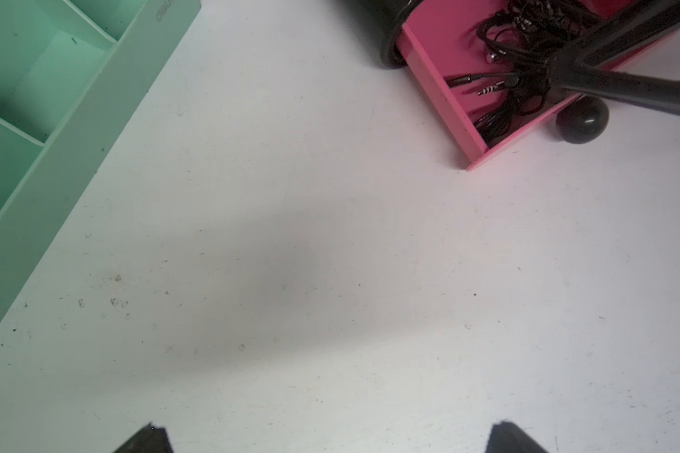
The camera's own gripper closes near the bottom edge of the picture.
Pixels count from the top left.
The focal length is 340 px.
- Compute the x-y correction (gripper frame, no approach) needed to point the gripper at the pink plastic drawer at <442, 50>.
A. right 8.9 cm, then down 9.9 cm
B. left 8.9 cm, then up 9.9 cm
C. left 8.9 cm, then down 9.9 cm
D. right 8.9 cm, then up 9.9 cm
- D
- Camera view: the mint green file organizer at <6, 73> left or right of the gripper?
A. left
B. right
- A
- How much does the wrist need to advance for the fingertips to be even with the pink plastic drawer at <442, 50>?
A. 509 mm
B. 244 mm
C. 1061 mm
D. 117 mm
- B
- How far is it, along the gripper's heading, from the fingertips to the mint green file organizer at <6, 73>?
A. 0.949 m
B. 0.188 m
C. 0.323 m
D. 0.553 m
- B
